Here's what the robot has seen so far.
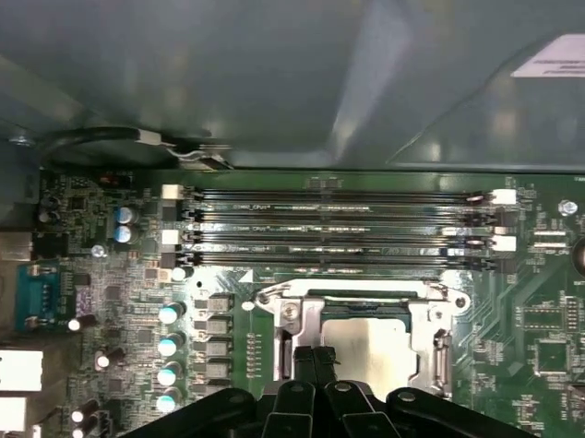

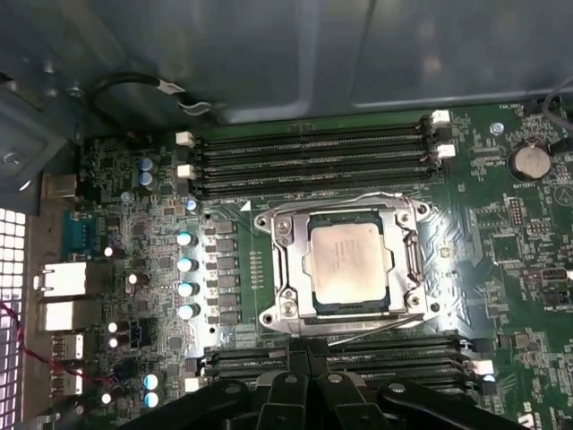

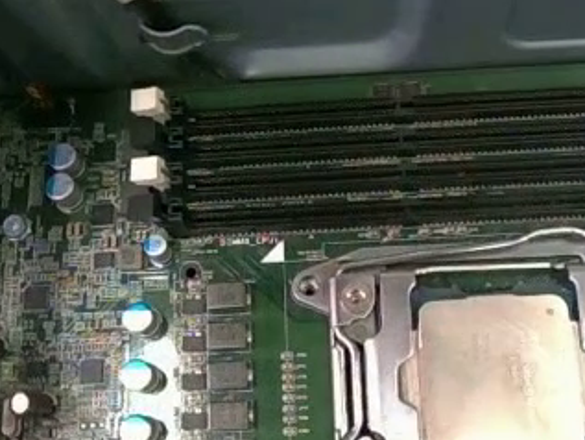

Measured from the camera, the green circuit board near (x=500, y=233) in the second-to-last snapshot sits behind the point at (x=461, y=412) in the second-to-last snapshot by 11.3 centimeters.
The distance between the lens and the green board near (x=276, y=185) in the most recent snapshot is 20.5 centimeters.
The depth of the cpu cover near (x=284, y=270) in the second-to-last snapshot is 20.2 centimeters.
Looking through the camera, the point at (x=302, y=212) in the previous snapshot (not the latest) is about 20.8 centimeters away.
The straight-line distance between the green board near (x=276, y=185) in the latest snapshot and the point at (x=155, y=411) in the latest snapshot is 6.9 centimeters.
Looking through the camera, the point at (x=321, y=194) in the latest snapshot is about 20.5 centimeters away.
